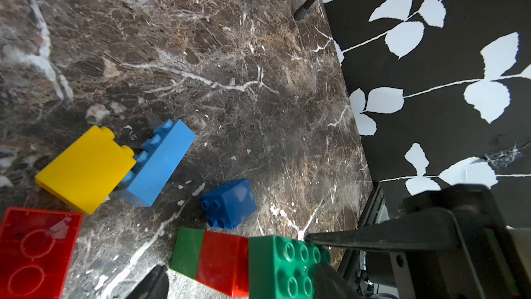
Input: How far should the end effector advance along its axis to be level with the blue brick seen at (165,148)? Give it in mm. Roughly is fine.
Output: 78
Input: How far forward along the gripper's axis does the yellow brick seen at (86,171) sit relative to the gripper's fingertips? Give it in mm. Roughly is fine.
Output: 41
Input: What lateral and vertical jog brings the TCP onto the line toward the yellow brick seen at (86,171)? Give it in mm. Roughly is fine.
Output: 87 left, 25 up
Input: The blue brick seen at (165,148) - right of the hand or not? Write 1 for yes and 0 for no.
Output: 0
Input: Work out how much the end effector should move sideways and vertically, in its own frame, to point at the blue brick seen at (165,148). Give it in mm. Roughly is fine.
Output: 54 left, 21 up
